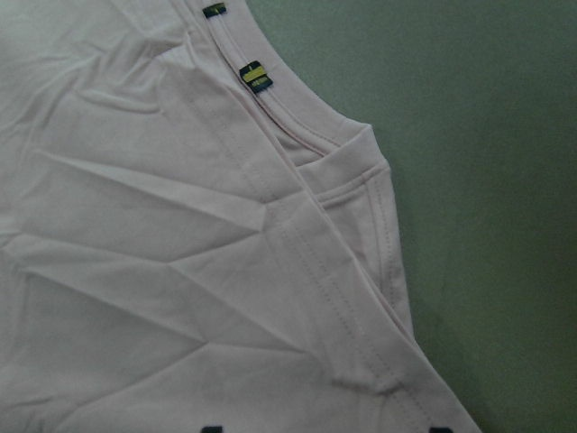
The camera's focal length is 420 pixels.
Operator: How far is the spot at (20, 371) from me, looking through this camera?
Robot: 182mm
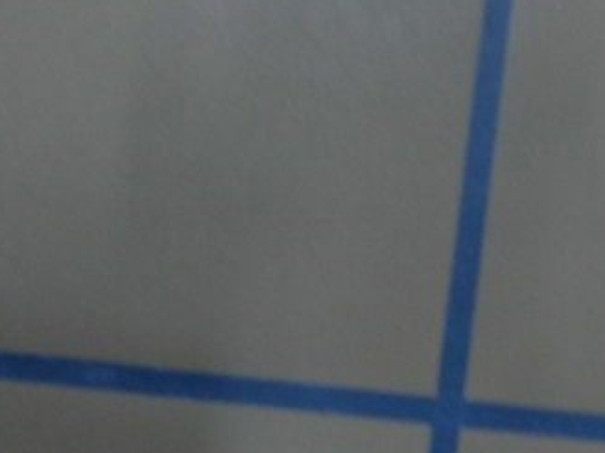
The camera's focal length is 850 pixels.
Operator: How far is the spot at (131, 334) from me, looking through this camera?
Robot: 296mm
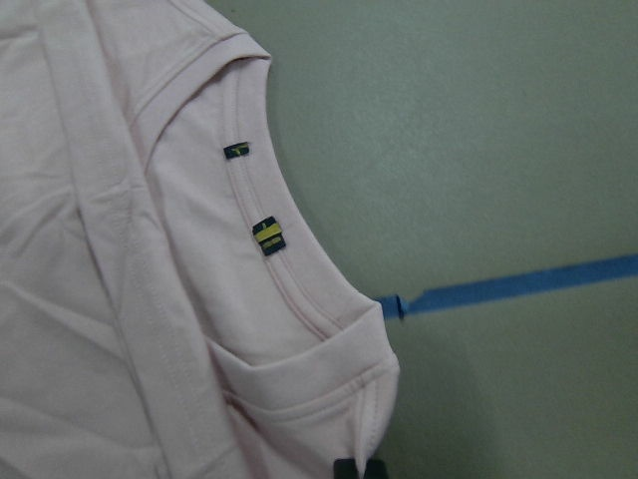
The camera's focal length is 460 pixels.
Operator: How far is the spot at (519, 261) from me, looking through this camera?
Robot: 208mm
